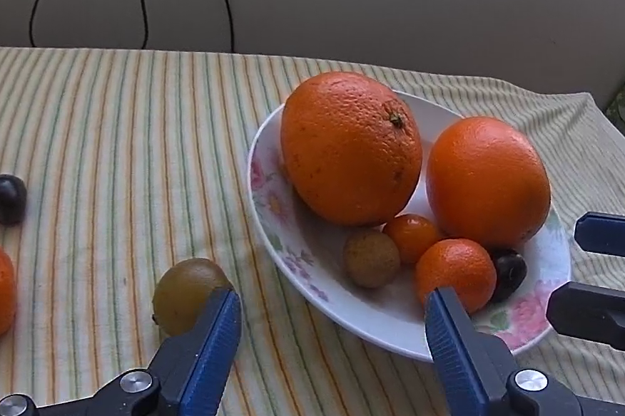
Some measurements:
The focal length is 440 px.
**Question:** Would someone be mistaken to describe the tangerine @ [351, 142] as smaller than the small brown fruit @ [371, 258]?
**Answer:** yes

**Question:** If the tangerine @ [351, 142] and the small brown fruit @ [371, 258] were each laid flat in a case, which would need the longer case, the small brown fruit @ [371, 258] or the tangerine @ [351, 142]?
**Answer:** the tangerine

